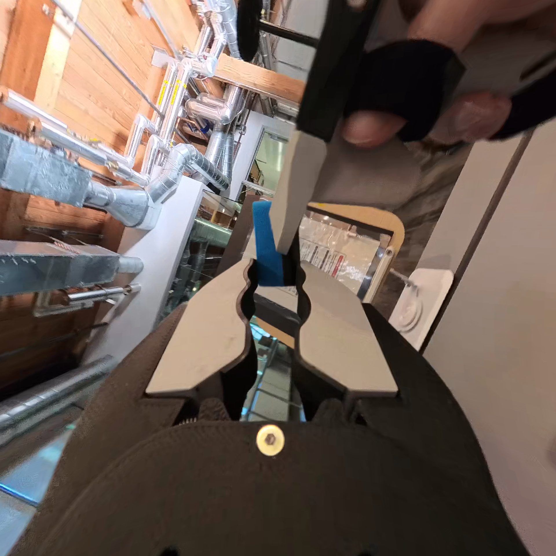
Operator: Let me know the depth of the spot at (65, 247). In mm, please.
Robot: 2002 mm
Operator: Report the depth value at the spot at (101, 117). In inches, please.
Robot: 95.8 in
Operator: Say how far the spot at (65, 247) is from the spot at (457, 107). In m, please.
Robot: 2.699 m
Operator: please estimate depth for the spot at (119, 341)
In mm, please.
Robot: 3034 mm
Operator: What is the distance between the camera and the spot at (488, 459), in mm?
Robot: 271 mm
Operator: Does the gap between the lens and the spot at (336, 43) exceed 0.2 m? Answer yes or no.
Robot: no
